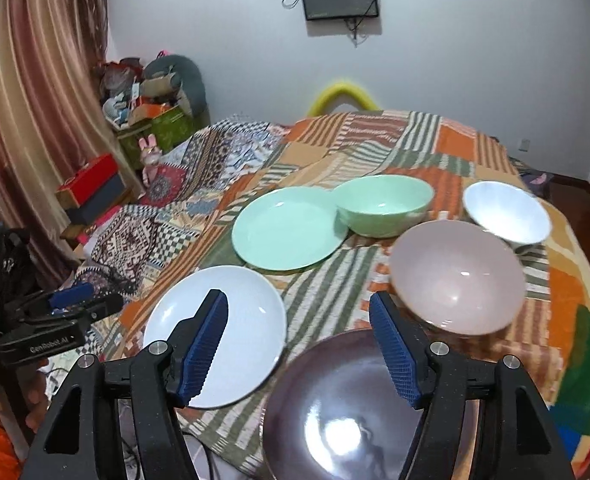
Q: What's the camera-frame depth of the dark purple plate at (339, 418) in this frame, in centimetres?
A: Approx. 19.7 centimetres.
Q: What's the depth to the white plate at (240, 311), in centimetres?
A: Approx. 31.7 centimetres.
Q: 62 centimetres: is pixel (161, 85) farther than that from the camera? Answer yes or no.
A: Yes.
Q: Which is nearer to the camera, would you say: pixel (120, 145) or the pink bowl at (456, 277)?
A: The pink bowl at (456, 277).
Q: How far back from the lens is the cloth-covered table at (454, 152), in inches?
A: Approx. 22.2 inches.
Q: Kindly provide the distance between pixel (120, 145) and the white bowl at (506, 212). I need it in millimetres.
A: Approx. 1917 millimetres.
